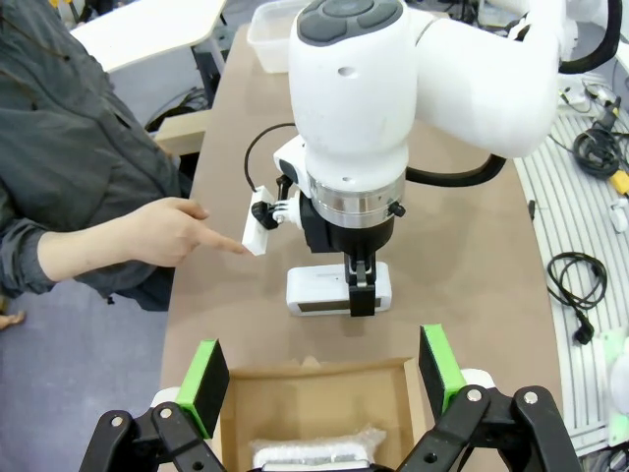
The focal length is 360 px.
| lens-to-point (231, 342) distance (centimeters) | 50.1 |
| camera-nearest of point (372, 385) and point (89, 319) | point (372, 385) |
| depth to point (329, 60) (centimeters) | 17.8 |
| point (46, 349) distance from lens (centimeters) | 151.2 |
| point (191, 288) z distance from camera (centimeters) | 54.7 |
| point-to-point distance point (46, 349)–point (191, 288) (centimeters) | 170.2 |
